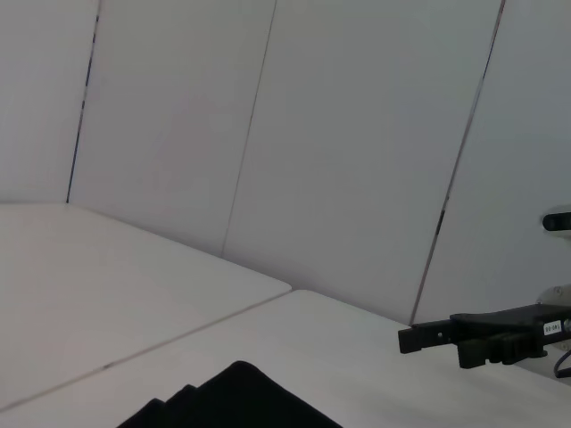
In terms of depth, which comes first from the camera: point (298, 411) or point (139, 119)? point (298, 411)
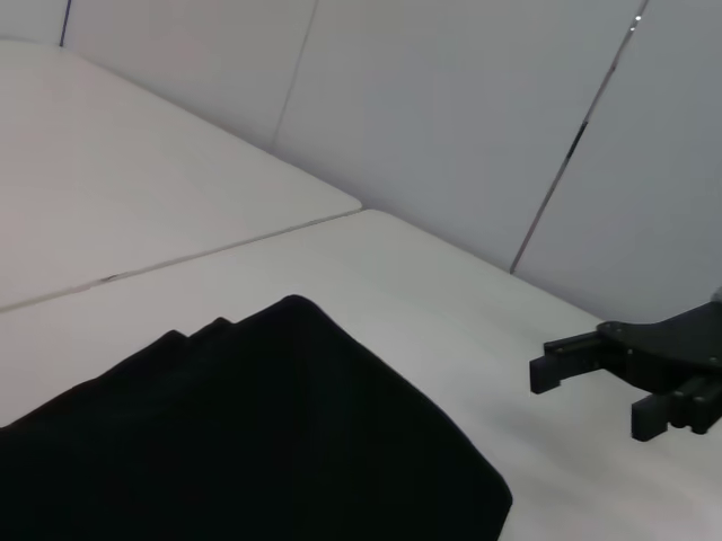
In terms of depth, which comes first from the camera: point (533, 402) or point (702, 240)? point (533, 402)
